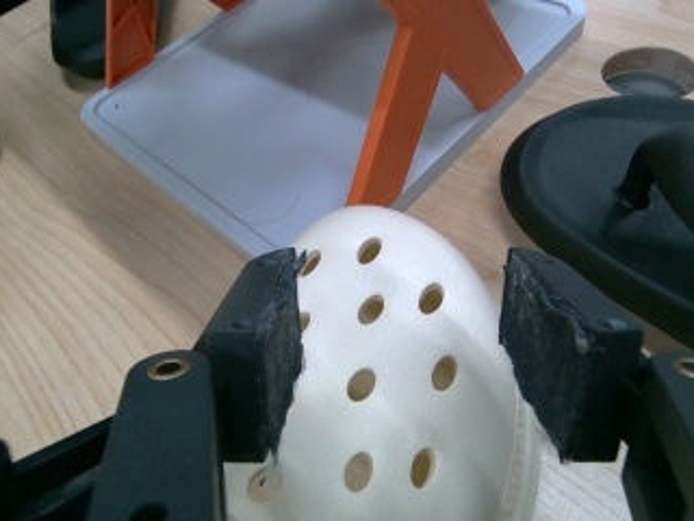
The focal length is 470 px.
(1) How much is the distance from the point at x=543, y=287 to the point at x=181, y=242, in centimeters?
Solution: 21.0
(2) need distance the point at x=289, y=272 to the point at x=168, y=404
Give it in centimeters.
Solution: 3.7
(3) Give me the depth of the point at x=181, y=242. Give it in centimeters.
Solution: 25.4
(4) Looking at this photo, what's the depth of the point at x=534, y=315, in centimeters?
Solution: 8.6
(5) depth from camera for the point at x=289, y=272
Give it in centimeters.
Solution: 9.2
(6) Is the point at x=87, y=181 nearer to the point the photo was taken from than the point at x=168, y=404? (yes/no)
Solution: No.
